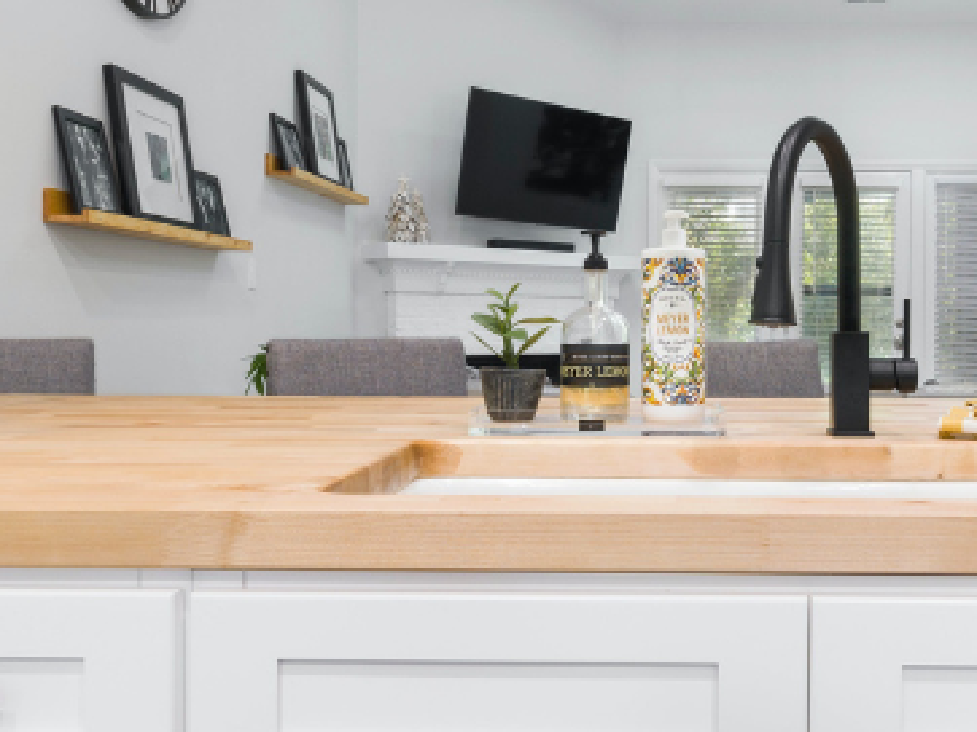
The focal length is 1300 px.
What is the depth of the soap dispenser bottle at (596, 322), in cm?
132.6
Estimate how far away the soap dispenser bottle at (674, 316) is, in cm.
130.8
